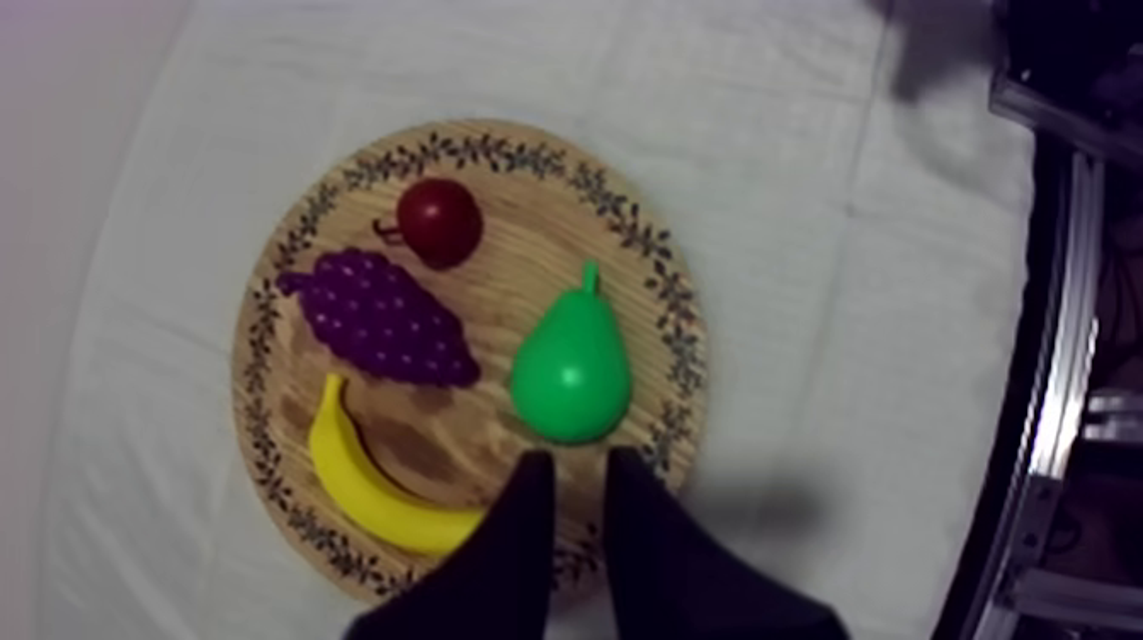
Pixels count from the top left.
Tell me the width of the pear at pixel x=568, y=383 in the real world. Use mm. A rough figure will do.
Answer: 63 mm
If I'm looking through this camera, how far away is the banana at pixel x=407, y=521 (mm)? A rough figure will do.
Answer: 366 mm
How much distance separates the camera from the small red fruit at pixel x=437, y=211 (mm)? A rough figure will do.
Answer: 377 mm
